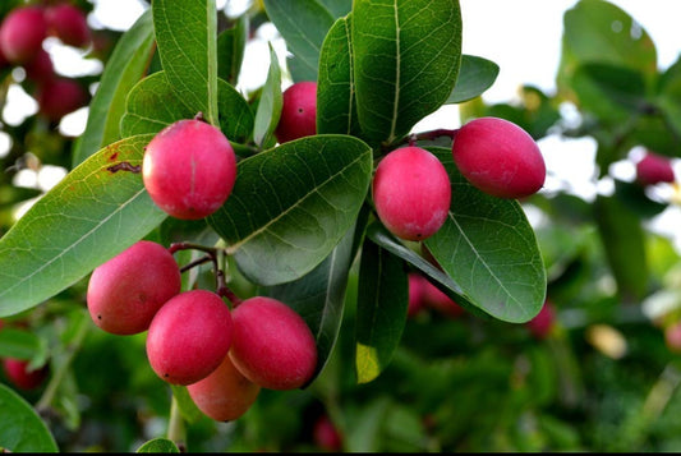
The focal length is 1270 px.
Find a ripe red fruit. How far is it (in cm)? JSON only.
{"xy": [189, 169], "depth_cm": 24.9}
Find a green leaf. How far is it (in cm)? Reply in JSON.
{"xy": [487, 254], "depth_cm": 28.5}
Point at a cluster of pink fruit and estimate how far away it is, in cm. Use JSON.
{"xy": [202, 332], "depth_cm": 26.5}
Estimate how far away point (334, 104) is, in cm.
28.2
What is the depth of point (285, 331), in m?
0.281
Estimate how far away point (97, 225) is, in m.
0.274
